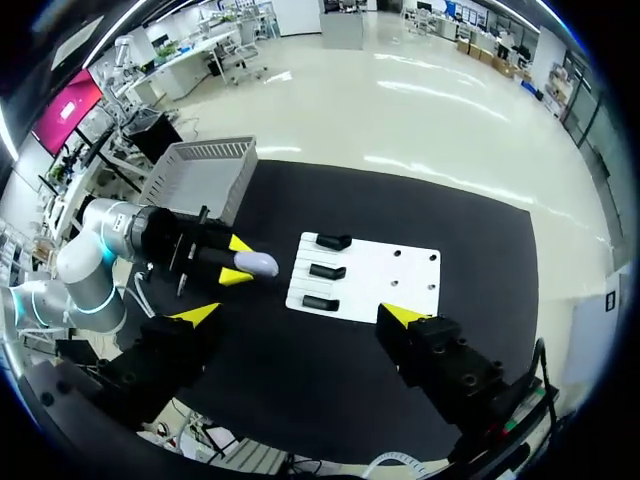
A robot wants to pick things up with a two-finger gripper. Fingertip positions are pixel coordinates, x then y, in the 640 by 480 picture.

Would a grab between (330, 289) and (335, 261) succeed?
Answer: Yes

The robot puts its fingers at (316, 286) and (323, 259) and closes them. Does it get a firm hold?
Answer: Yes

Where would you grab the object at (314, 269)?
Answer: [[326, 284], [330, 263]]

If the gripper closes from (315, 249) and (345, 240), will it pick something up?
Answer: No

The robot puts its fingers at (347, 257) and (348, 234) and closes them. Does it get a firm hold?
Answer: Yes

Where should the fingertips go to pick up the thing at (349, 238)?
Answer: [[333, 256], [334, 235]]

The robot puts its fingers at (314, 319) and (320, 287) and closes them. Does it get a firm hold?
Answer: Yes

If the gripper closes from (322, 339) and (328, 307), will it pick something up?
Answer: No

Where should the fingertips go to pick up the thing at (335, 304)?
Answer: [[319, 315], [323, 293]]

